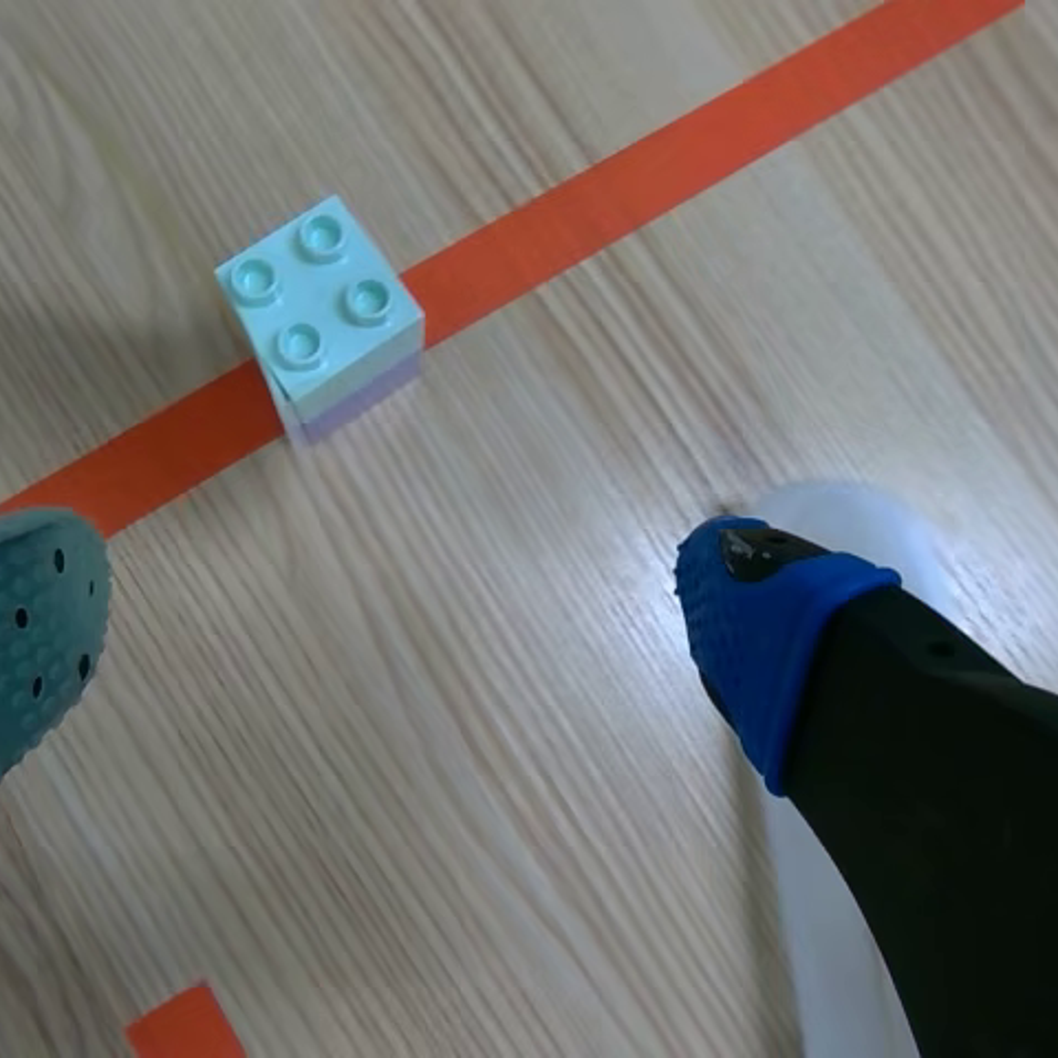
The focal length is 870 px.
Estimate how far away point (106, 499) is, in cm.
20.3
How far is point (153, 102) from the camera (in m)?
0.217
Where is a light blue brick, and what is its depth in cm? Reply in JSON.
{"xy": [325, 314], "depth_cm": 16.9}
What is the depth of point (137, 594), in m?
0.201
